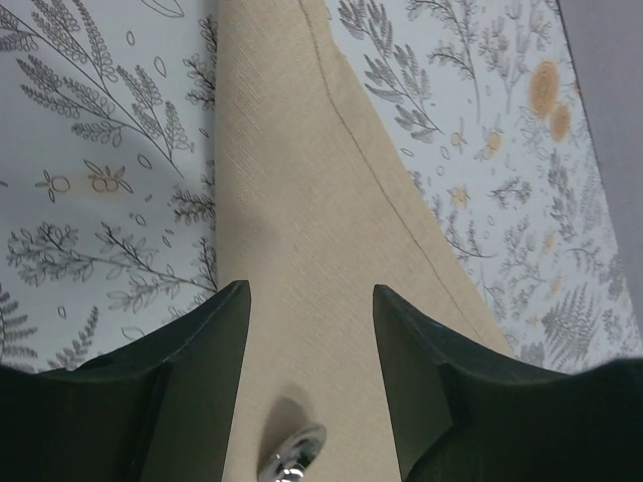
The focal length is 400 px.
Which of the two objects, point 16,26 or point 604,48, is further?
point 604,48

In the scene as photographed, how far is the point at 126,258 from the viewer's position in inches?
6.34

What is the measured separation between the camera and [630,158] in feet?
1.19

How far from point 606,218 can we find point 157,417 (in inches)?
19.23

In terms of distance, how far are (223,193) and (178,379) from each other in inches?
4.50

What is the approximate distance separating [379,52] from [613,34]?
8.38 inches

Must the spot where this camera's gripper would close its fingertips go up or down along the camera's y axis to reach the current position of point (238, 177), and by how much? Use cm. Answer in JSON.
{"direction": "up", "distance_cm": 4.8}

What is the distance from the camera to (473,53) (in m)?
0.24

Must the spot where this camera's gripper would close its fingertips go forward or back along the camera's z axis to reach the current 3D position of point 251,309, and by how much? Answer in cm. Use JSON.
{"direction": "forward", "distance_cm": 4.9}

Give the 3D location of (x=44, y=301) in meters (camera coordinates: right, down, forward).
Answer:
(-0.103, 0.022, 0.149)

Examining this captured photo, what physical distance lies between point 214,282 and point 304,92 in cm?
9.9

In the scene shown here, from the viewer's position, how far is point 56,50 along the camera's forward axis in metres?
0.13

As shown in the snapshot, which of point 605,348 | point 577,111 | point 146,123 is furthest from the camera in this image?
point 605,348

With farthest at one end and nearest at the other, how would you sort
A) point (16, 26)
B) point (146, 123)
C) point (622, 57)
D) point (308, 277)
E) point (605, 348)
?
point (605, 348) → point (622, 57) → point (308, 277) → point (146, 123) → point (16, 26)

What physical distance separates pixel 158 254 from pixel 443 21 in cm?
19.9

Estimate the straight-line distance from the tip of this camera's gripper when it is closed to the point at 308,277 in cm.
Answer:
6.5

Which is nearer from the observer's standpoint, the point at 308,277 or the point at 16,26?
the point at 16,26

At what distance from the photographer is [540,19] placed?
26.8cm

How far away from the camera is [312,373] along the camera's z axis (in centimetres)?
23.4

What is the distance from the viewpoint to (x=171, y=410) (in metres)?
0.07

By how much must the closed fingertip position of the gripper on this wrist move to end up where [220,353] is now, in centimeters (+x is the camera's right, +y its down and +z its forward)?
(-2.3, 1.1, -4.5)

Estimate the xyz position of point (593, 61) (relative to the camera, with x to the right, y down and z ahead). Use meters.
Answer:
(0.225, -0.147, 0.312)

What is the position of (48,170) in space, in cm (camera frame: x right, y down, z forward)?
(-9.5, -2.7, 13.9)

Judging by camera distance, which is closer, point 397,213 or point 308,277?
point 308,277

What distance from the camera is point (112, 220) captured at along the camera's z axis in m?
0.15

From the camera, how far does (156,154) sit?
158 millimetres

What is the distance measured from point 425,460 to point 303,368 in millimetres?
154
